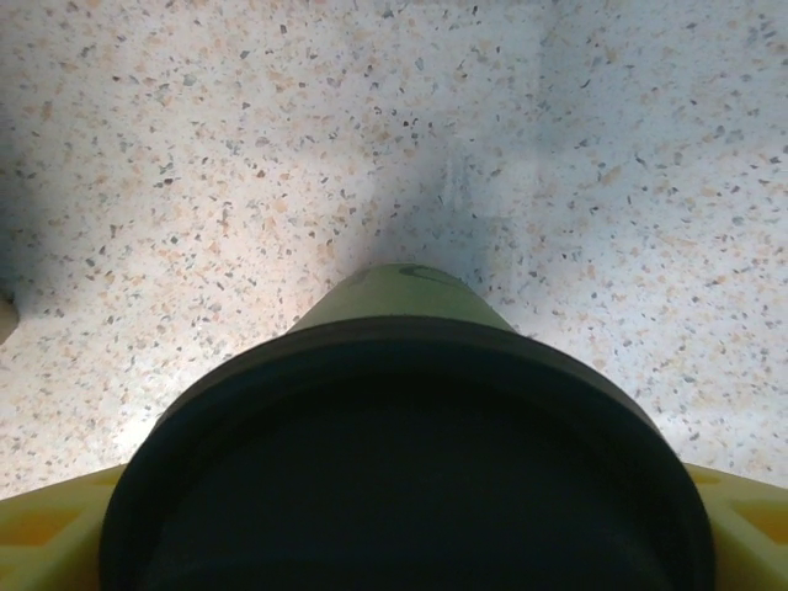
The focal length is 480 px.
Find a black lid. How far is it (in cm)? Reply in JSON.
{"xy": [406, 468], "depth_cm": 5.2}
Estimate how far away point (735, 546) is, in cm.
6.1
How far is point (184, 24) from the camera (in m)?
0.151
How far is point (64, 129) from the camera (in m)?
0.160
